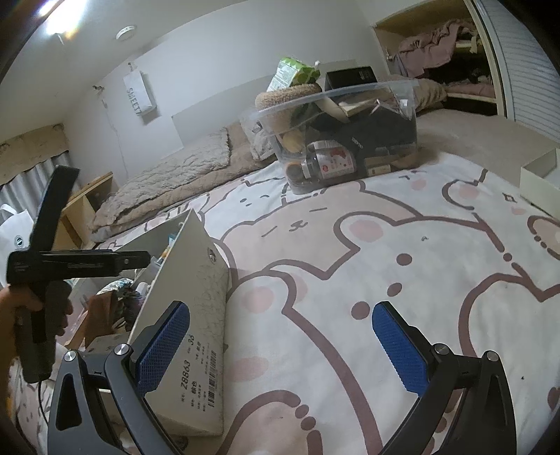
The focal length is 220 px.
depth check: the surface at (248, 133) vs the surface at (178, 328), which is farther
The surface at (248, 133)
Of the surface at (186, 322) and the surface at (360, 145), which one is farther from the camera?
The surface at (360, 145)
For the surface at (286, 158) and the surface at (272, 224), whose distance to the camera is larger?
The surface at (286, 158)
